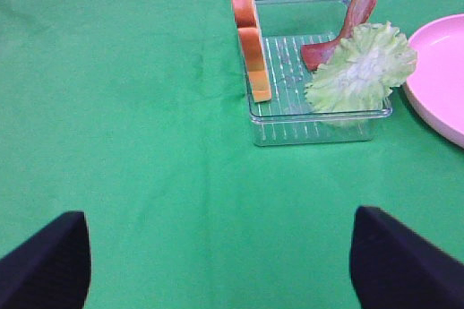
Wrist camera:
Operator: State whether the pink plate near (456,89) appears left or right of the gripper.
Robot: right
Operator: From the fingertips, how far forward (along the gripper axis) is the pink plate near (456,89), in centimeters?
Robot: 35.8
